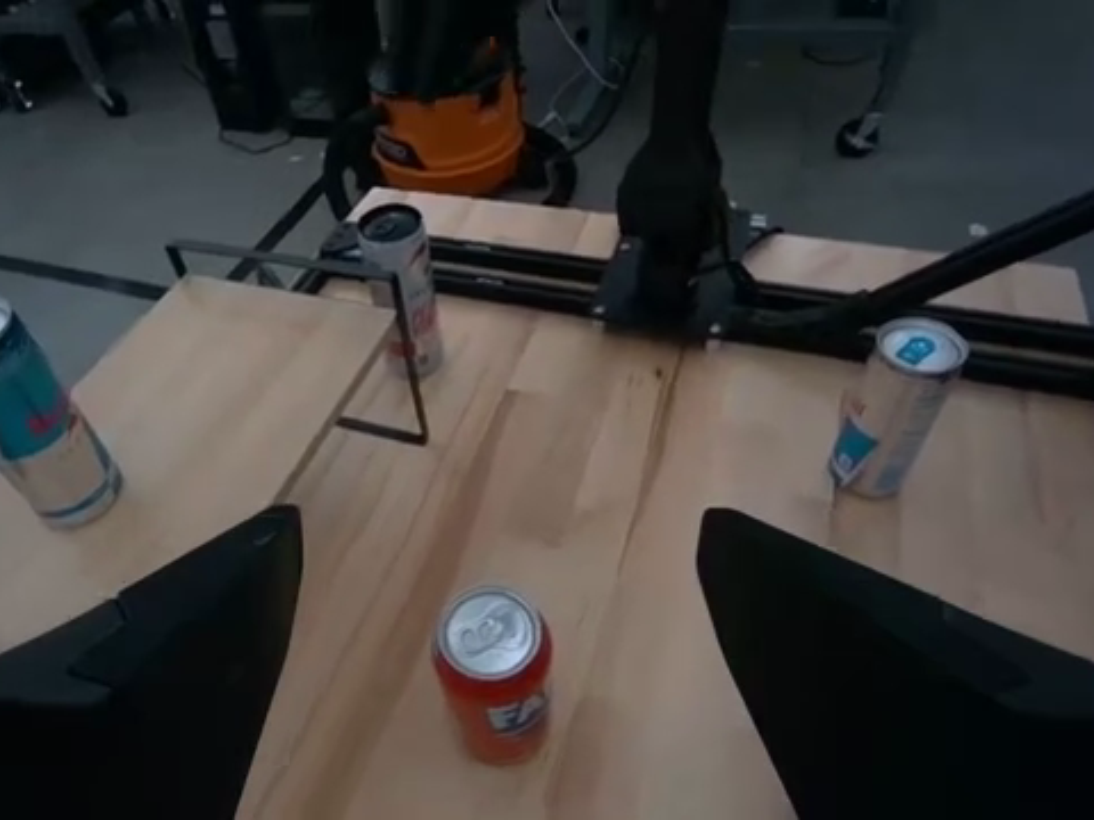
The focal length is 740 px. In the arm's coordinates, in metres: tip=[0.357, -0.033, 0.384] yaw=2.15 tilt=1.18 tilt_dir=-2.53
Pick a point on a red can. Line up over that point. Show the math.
Red can: pixel (493, 638)
Going straight down, the gripper lands: below the picture
Gap right in the picture ≈ -0.002 m
Gap up in the picture ≈ 0.138 m
Picture right, in the arm's axes = (cos(yaw), sin(yaw)) = (cos(2.15), sin(2.15)) = (-0.547, 0.837)
Picture up, in the arm's axes = (-sin(yaw), cos(yaw)) = (-0.837, -0.547)
Move = gap right × picture right + gap up × picture up = -0.002 × (-0.547, 0.837) + 0.138 × (-0.837, -0.547) = (-0.114, -0.077) m
Goal = tip + move = (0.357, -0.033) + (-0.114, -0.077) = (0.243, -0.110) m
Distance to move = √((-0.114)² + (-0.077)²) = 0.138 m
Lined up before moving (within 0.02 m)? 0.138 ≥ 0.02, so no
